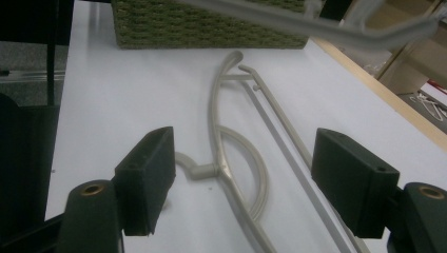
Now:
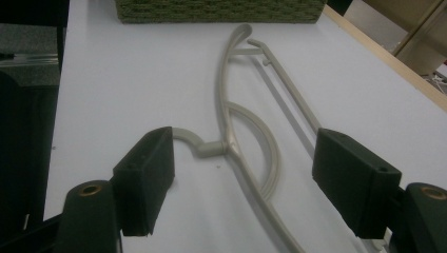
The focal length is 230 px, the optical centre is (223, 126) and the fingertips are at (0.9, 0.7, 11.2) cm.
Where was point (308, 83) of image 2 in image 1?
[296, 108]
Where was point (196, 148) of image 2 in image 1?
[189, 170]
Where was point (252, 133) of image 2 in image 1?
[242, 156]
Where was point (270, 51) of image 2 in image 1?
[260, 77]
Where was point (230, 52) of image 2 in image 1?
[222, 77]
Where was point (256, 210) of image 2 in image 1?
[246, 231]
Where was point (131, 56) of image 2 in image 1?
[128, 80]
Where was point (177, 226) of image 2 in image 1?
[170, 247]
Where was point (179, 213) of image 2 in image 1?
[172, 234]
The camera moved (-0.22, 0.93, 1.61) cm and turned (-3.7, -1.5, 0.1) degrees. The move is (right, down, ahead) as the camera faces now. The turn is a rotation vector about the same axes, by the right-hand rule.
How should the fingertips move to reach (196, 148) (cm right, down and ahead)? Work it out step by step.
In image 1: (189, 170)
Lens distortion: small
Without the rotation = (189, 170) rotated by (3.7, 1.5, -0.1) degrees = (196, 155)
Parallax in y = 155 - 148 = 7 px, too small to triangulate
Depth by eye ≈ 21.8 cm
Right of the camera = (x - centre x) · depth / focal length = (196 - 223) · 21.8 / 230 = -2.6 cm
Down from the camera = (y - centre y) · depth / focal length = (148 - 126) · 21.8 / 230 = 2.1 cm
From the fingertips = (right, down, depth) - fingertips = (-2.6, 2.1, 21.8) - (0.9, 0.7, 11.2) = (-3.5, 1.4, 10.6) cm
Would the fingertips close on that exact spot? no
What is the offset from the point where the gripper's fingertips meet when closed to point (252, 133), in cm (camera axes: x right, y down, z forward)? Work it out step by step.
In image 1: (242, 156)
Lens distortion: small
Without the rotation = (242, 156) rotated by (3.7, 1.5, -0.1) degrees = (248, 141)
Parallax in y = 141 - 133 = 8 px, too small to triangulate
Depth by eye ≈ 25.1 cm
Right of the camera = (x - centre x) · depth / focal length = (252 - 223) · 25.1 / 230 = 3.2 cm
Down from the camera = (y - centre y) · depth / focal length = (133 - 126) · 25.1 / 230 = 0.8 cm
From the fingertips = (right, down, depth) - fingertips = (3.2, 0.8, 25.1) - (0.9, 0.7, 11.2) = (2.3, 0.1, 13.9) cm
Would the fingertips close on that exact spot? no
